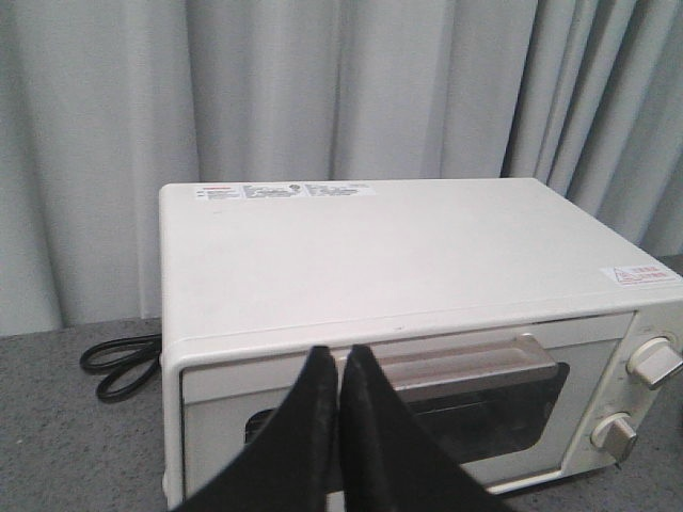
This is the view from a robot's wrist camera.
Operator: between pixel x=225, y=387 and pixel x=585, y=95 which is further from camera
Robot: That would be pixel x=585, y=95.
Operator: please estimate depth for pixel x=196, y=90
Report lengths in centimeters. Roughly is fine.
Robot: I'd estimate 48 cm.
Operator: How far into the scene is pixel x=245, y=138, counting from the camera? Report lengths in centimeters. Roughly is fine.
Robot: The camera is 49 cm from pixel x=245, y=138.
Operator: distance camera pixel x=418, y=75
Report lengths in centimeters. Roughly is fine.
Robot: It's roughly 47 cm from the lens.
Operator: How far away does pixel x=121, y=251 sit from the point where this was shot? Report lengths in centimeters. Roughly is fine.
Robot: Depth: 54 cm.
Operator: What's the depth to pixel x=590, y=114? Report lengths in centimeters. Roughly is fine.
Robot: Approximately 59 cm.
